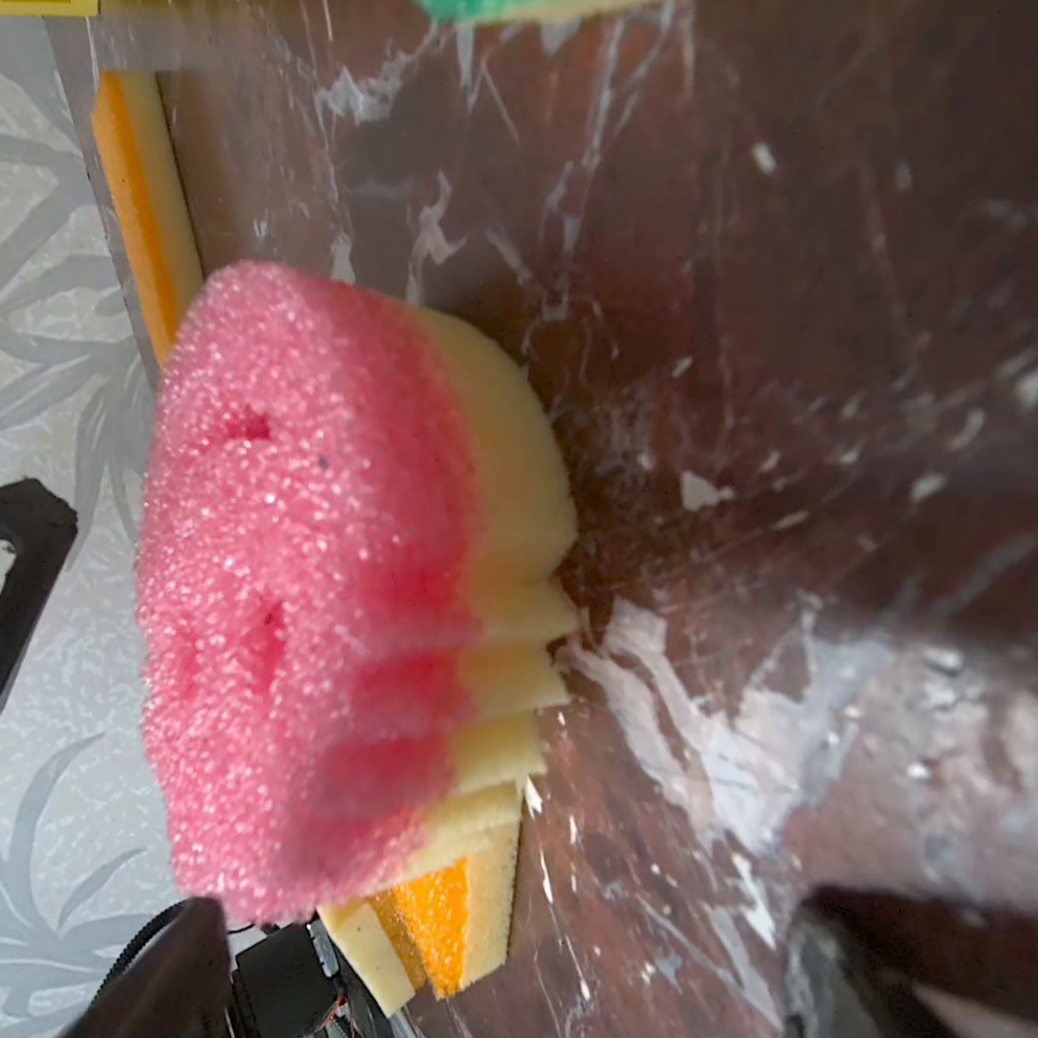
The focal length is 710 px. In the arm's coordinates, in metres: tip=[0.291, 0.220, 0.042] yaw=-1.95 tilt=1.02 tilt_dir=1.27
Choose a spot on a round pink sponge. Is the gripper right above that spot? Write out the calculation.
Round pink sponge: at (309, 623)
Spot straight below the gripper: (690, 810)
Offset right in the image ~ -0.026 m
Offset up in the image ~ 0.036 m
Image right, in the arm's axes = (cos(yaw), sin(yaw)) = (cos(-1.95), sin(-1.95)) = (-0.370, -0.929)
Image up, in the arm's axes = (-sin(yaw), cos(yaw)) = (0.929, -0.370)
Move = offset right * image right + offset up * image up = -0.026 * (-0.370, -0.929) + 0.036 * (0.929, -0.370) = (0.043, 0.011) m
Target = tip + move = (0.291, 0.220) + (0.043, 0.011) = (0.334, 0.231) m
Length of the move = sqrt(0.043**2 + 0.011**2) = 0.044 m
Lined up (within 0.02 m)? 0.044 >= 0.02, so no
